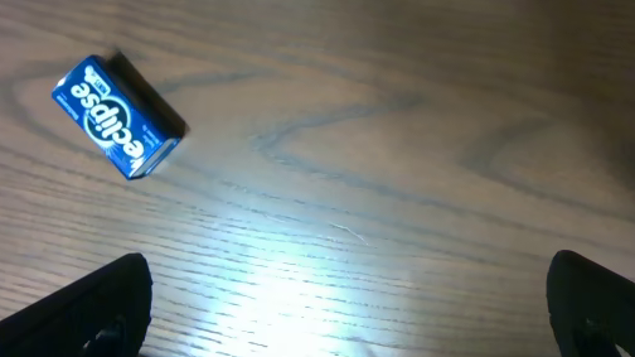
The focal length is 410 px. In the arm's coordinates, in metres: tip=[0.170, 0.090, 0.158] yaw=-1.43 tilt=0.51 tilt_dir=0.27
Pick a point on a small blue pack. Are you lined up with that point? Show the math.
Small blue pack: at (117, 116)
Spot straight below the gripper: (363, 208)
Error right in the image ≈ -0.152 m
Error up in the image ≈ 0.057 m
Image right, in the arm's axes = (cos(yaw), sin(yaw)) = (cos(-1.43), sin(-1.43)) = (0.140, -0.990)
Image up, in the arm's axes = (-sin(yaw), cos(yaw)) = (0.990, 0.140)
Move = error right × image right + error up × image up = -0.152 × (0.140, -0.990) + 0.057 × (0.990, 0.140) = (0.035, 0.158) m
Goal = tip + move = (0.170, 0.090) + (0.035, 0.158) = (0.205, 0.248) m
Distance to move = √(0.035² + 0.158²) = 0.162 m
Lined up (within 0.02 m)? 0.162 ≥ 0.02, so no
